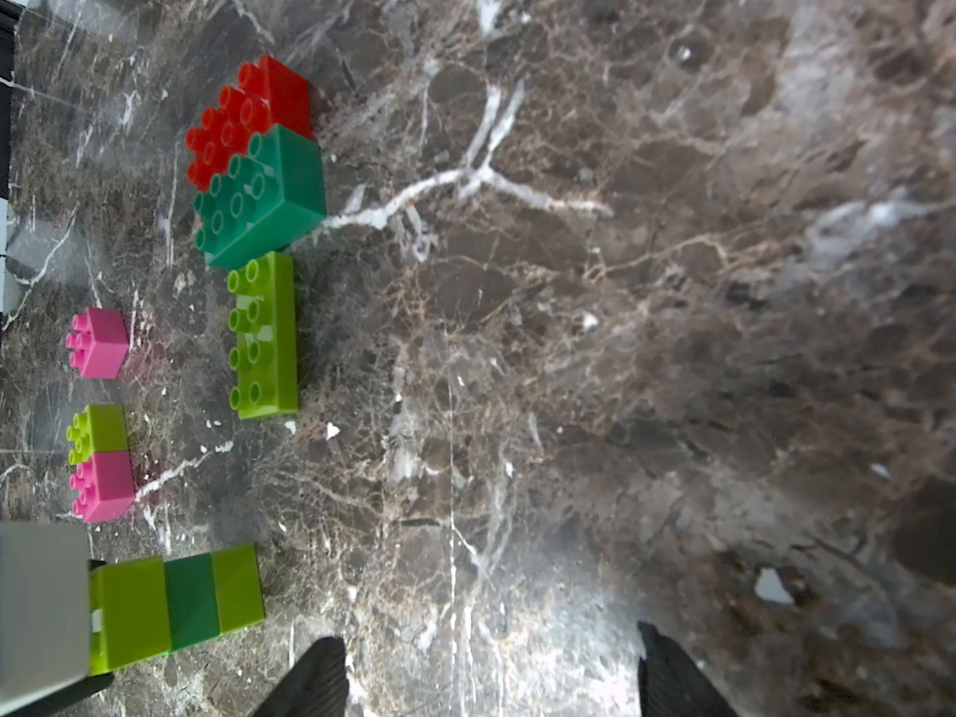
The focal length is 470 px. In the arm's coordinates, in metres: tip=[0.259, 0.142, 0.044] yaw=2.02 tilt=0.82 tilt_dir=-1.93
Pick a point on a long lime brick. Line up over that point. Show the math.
Long lime brick: pixel (233, 561)
Spot straight below the gripper: (571, 604)
Gap right in the picture ≈ -0.154 m
Gap up in the picture ≈ -0.011 m (measured parallel to the ground, though from here the point appears above the landing spot)
Picture right, in the arm's axes = (cos(yaw), sin(yaw)) = (cos(2.02), sin(2.02)) = (-0.434, 0.901)
Picture up, in the arm's axes = (-sin(yaw), cos(yaw)) = (-0.901, -0.434)
Move = gap right · picture right + gap up · picture up = -0.154 · (-0.434, 0.901) + (-0.011) · (-0.901, -0.434) = (0.077, -0.134) m
Target = tip + move = (0.259, 0.142) + (0.077, -0.134) = (0.336, 0.008) m
Distance to move = √(0.077² + (-0.134)²) = 0.155 m
Already lined up (within 0.02 m)? 0.155 ≥ 0.02, so no
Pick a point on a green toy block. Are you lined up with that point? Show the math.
Green toy block: pixel (261, 206)
Spot straight below the gripper: (571, 604)
Gap right in the picture ≈ -0.123 m
Gap up in the picture ≈ 0.124 m
Picture right, in the arm's axes = (cos(yaw), sin(yaw)) = (cos(2.02), sin(2.02)) = (-0.434, 0.901)
Picture up, in the arm's axes = (-sin(yaw), cos(yaw)) = (-0.901, -0.434)
Move = gap right · picture right + gap up · picture up = -0.123 · (-0.434, 0.901) + 0.124 · (-0.901, -0.434) = (-0.058, -0.165) m
Target = tip + move = (0.259, 0.142) + (-0.058, -0.165) = (0.201, -0.023) m
Distance to move = √((-0.058)² + (-0.165)²) = 0.175 m
Lined up (within 0.02 m)? 0.175 ≥ 0.02, so no
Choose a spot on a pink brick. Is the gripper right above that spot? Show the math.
Pink brick: pixel (96, 341)
Spot straight below the gripper: (571, 604)
Gap right in the picture ≈ -0.322 m
Gap up in the picture ≈ 0.093 m
Picture right, in the arm's axes = (cos(yaw), sin(yaw)) = (cos(2.02), sin(2.02)) = (-0.434, 0.901)
Picture up, in the arm's axes = (-sin(yaw), cos(yaw)) = (-0.901, -0.434)
Move = gap right · picture right + gap up · picture up = -0.322 · (-0.434, 0.901) + 0.093 · (-0.901, -0.434) = (0.056, -0.330) m
Target = tip + move = (0.259, 0.142) + (0.056, -0.330) = (0.315, -0.188) m
Distance to move = √(0.056² + (-0.330)²) = 0.335 m
Lined up (within 0.02 m)? 0.335 ≥ 0.02, so no
